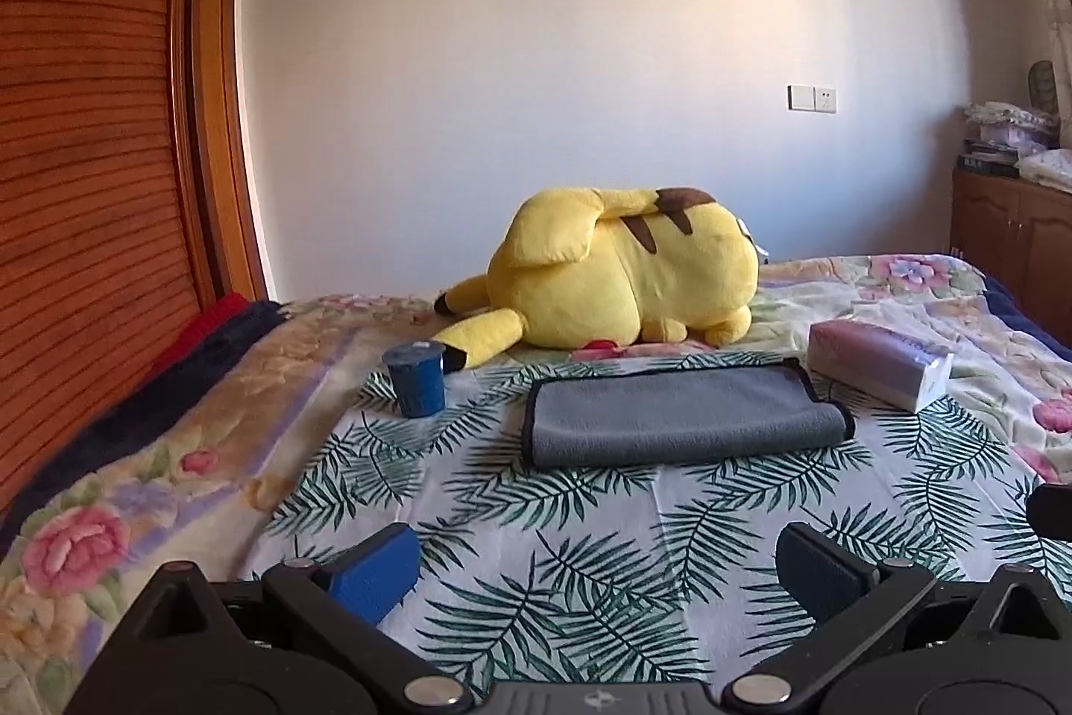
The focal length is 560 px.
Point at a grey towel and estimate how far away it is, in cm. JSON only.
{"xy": [714, 412], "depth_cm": 50.2}
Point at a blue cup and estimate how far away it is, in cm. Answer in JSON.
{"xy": [416, 365], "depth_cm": 51.8}
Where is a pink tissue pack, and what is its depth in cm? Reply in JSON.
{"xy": [904, 372], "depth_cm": 49.6}
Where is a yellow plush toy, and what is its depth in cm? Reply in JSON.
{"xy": [586, 265], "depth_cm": 69.6}
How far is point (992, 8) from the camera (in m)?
1.25
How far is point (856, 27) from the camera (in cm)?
135.4
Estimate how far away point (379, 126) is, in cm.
148.4
